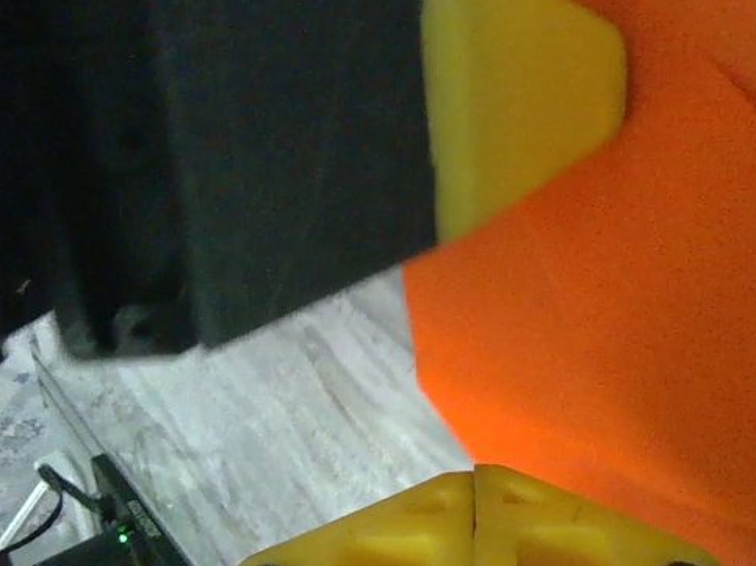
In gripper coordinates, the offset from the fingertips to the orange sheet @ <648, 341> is 29 mm right, 17 mm up and 18 mm forward.
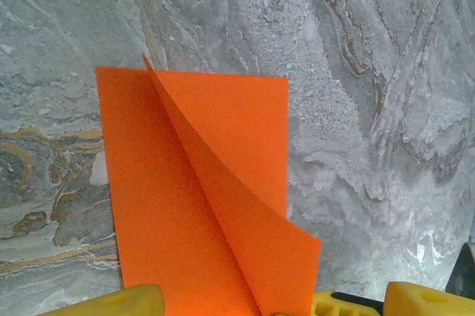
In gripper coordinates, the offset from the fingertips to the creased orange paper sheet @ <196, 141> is 30 mm left, 31 mm up and 51 mm forward.
